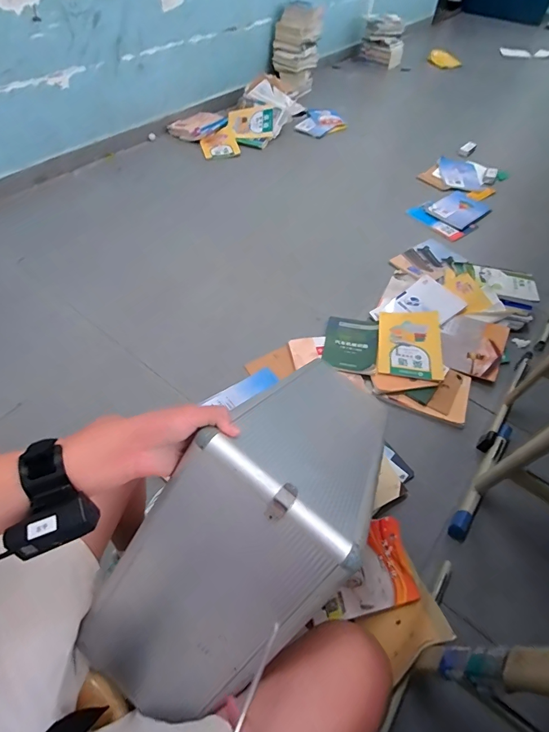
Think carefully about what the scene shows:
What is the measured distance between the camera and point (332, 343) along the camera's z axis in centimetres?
124.1

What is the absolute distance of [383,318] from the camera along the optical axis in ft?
4.200

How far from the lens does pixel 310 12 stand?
6.840 feet

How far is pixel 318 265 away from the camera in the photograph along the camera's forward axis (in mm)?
1767

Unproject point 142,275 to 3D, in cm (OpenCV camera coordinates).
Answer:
(-59.2, -40.7, 167.9)

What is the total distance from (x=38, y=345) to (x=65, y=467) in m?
1.355

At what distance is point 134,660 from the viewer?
470 millimetres

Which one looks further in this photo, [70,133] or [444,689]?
[70,133]

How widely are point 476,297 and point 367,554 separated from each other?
0.891 meters

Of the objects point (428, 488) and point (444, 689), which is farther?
point (428, 488)

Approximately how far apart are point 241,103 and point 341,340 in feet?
5.426

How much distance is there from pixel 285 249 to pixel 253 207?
0.955 feet

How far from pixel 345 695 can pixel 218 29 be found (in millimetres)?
2719

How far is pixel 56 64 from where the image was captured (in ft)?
5.191

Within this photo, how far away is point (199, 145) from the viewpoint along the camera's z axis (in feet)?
6.613

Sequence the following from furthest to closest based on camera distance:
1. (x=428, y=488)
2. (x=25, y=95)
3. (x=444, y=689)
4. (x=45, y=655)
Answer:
(x=25, y=95) > (x=428, y=488) > (x=444, y=689) > (x=45, y=655)

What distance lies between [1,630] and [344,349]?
1031mm

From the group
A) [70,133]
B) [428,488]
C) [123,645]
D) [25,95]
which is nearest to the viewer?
[123,645]

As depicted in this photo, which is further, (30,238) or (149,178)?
(149,178)

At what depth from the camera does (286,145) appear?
204.3 centimetres

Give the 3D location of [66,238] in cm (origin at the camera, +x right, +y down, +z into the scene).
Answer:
(-92.7, -57.0, 166.5)

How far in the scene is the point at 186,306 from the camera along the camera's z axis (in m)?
1.726

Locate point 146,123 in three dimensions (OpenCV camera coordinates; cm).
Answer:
(-68.0, -128.7, 198.0)
